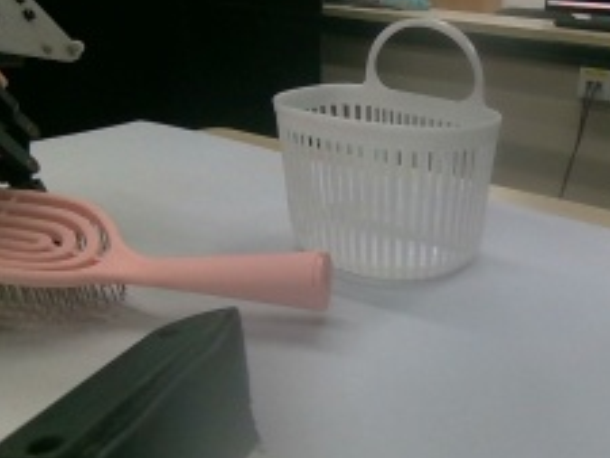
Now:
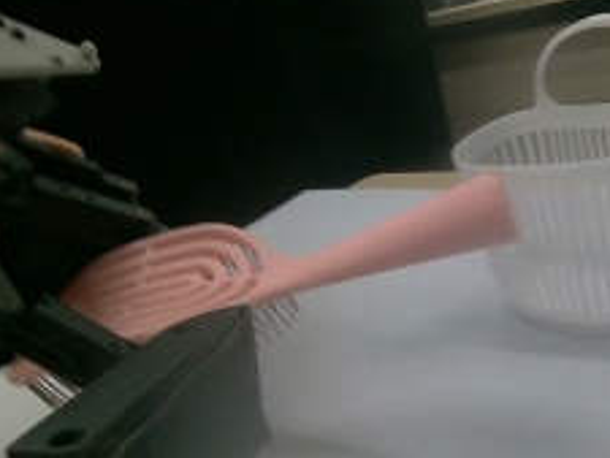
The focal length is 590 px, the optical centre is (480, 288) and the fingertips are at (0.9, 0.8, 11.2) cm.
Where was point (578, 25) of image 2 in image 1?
[411, 22]
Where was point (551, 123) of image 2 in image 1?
[375, 100]
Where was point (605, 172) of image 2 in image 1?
[390, 135]
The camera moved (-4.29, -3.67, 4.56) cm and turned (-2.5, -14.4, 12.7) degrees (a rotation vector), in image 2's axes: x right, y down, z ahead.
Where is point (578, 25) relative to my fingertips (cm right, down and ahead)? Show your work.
In image 1: (411, 22)
Lens distortion: small
With the camera's turn undone = (411, 22) rotated by (2.5, 14.4, -12.7) degrees = (498, -1)
Parallax in x = 498 - 578 = -80 px
Pixels from centre = 498 - 480 = 18 px
Depth = (focal length * move right - pixels from centre * move ahead) / parallax = (590 * (-4.29) - 18 * 4.56) / (-80) = (-2531.1 - 82.08) / (-80) = -2613.18 / (-80) = 32.7 cm
Right of the camera = (x - centre x) * depth / focal length = (578 - 480) * 32.7 / 590 = 5.4 cm
Down from the camera = (y - centre y) * depth / focal length = (25 - 288) * 32.7 / 590 = -14.6 cm
Offset = (right, down, depth) - fingertips = (5.4, -14.6, 32.7) - (0.9, 0.8, 11.2) = (4.5, -15.4, 21.5) cm
Between the fingers? no
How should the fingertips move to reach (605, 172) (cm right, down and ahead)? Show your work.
In image 1: (390, 135)
Lens distortion: small
With the camera's turn undone = (390, 135) rotated by (2.5, 14.4, -12.7) degrees = (504, 117)
Parallax in x = 504 - 605 = -101 px
Pixels from centre = 504 - 480 = 24 px
Depth = (focal length * move right - pixels from centre * move ahead) / parallax = (590 * (-4.29) - 24 * 4.56) / (-101) = (-2531.1 - 109.44) / (-101) = -2640.54 / (-101) = 26.1 cm
Right of the camera = (x - centre x) * depth / focal length = (605 - 480) * 26.1 / 590 = 5.5 cm
Down from the camera = (y - centre y) * depth / focal length = (172 - 288) * 26.1 / 590 = -5.1 cm
Offset = (right, down, depth) - fingertips = (5.5, -5.1, 26.1) - (0.9, 0.8, 11.2) = (4.6, -5.9, 14.9) cm
Between the fingers? no
